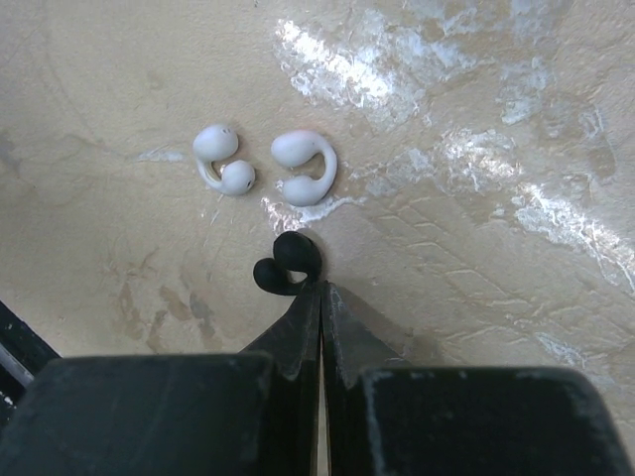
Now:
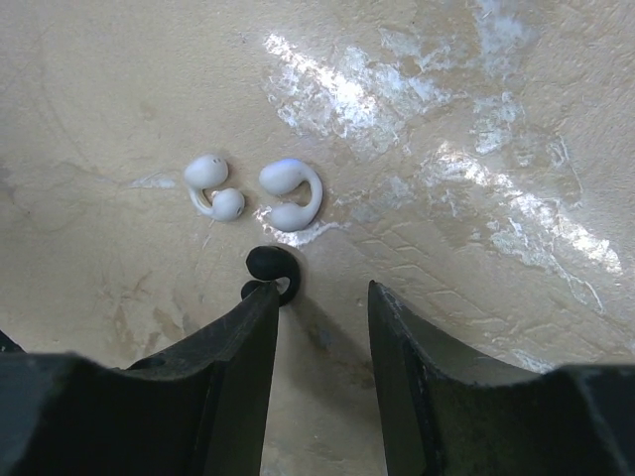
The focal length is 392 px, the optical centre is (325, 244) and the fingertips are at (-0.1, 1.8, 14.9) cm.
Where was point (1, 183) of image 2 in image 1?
[6, 157]
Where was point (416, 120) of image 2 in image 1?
[437, 88]
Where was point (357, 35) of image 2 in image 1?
out of view
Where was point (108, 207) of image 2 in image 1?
[114, 181]
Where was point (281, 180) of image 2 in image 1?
[294, 153]
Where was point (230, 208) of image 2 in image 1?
[240, 182]
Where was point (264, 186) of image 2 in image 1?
[276, 159]
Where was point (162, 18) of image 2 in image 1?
out of view
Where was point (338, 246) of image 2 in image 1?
[353, 222]
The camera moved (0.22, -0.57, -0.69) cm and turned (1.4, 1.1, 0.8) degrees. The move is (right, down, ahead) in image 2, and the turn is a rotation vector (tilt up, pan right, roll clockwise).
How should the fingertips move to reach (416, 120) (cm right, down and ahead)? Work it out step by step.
Match in image 1: (437, 88)
Lens distortion: small
Corrected for the turn = (437, 88) rotated by (-1.4, -1.1, -0.8) degrees = (426, 98)
Disparity in y = 98 - 120 = -22 px
Pixels from centre = 98 - 244 = -146 px
Depth = (focal length * move down - pixels from centre * move ahead) / disparity = (392 * (-0.57) - (-146) * (-0.69)) / (-22) = (-223.44 - 100.74) / (-22) = -324.18 / (-22) = 14.7 cm
Right of the camera = (x - centre x) * depth / focal length = (416 - 325) * 14.7 / 392 = 3.4 cm
Down from the camera = (y - centre y) * depth / focal length = (120 - 244) * 14.7 / 392 = -4.6 cm
Offset = (right, down, depth) - fingertips = (3.4, -4.6, 14.7) - (-0.1, 1.8, 14.9) = (3.5, -6.4, -0.2) cm
Between the fingers? no
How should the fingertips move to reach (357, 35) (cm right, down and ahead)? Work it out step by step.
Match in image 1: out of view, so can't triangulate
Depth by eye ~ 14.6 cm
Right of the camera = (x - centre x) * depth / focal length = (357 - 325) * 14.6 / 392 = 1.2 cm
Down from the camera = (y - centre y) * depth / focal length = (35 - 244) * 14.6 / 392 = -7.8 cm
Offset = (right, down, depth) - fingertips = (1.2, -7.8, 14.6) - (-0.1, 1.8, 14.9) = (1.3, -9.6, -0.3) cm
Between the fingers? no
